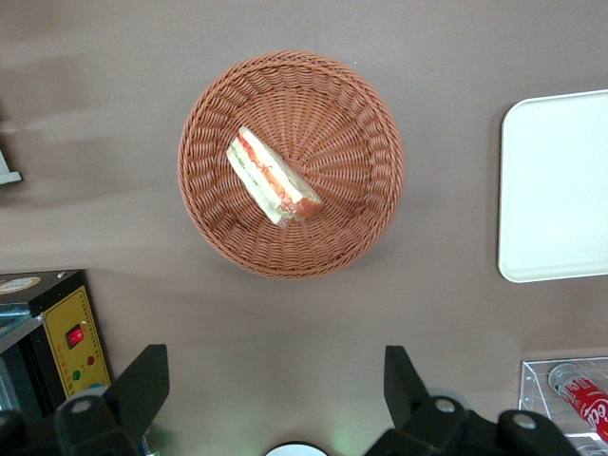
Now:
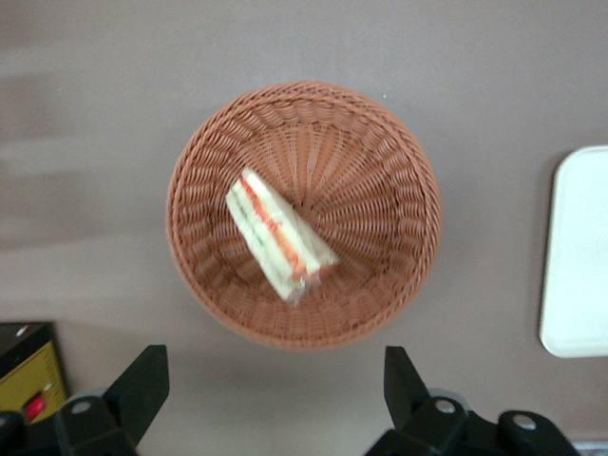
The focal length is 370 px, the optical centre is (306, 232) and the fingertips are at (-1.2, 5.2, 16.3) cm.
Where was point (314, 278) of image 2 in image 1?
[299, 207]
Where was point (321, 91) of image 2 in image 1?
[300, 58]
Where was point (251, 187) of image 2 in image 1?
[247, 141]
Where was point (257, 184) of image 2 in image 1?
[252, 138]
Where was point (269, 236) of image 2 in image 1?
[262, 177]
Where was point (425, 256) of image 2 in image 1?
[392, 195]
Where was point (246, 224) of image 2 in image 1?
[243, 171]
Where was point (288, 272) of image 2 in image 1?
[277, 202]
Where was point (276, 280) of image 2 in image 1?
[268, 210]
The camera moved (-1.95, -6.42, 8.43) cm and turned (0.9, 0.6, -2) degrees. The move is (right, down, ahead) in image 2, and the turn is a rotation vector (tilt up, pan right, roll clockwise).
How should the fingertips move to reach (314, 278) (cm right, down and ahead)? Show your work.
Match in image 1: (299, 207)
Lens distortion: small
With the camera's turn undone = (299, 207) rotated by (-0.9, -0.6, 2) degrees = (296, 213)
Parallax in y = 213 − 278 = -65 px
Pixels from centre = 213 − 232 = -19 px
Depth = (focal length × move down − pixels from centre × move ahead) / parallax = (370 × (-6.42) − (-19) × 8.43) / (-65) = (-2375.4 − (-160.17)) / (-65) = -2215.23 / (-65) = 34.1 cm
Right of the camera = (x − centre x) × depth / focal length = (314 − 306) × 34.1 / 370 = 0.7 cm
Down from the camera = (y − centre y) × depth / focal length = (278 − 232) × 34.1 / 370 = 4.2 cm
From the fingertips = (right, down, depth) − fingertips = (0.7, 4.2, 34.1) − (-1.2, 5.2, 16.3) = (1.9, -1.0, 17.8) cm
Between the fingers? no
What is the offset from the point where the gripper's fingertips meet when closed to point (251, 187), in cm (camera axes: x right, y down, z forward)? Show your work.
Match in image 1: (247, 141)
Lens distortion: small
With the camera's turn undone = (247, 141) rotated by (-0.9, -0.6, 2) degrees = (246, 145)
Parallax in y = 145 − 187 = -42 px
Pixels from centre = 145 − 232 = -87 px
Depth = (focal length × move down − pixels from centre × move ahead) / parallax = (370 × (-6.42) − (-87) × 8.43) / (-42) = (-2375.4 − (-733.41)) / (-42) = -1641.99 / (-42) = 39.1 cm
Right of the camera = (x − centre x) × depth / focal length = (251 − 306) × 39.1 / 370 = -5.8 cm
Down from the camera = (y − centre y) × depth / focal length = (187 − 232) × 39.1 / 370 = -4.8 cm
From the fingertips = (right, down, depth) − fingertips = (-5.8, -4.8, 39.1) − (-1.2, 5.2, 16.3) = (-4.6, -10.0, 22.8) cm
Between the fingers? no
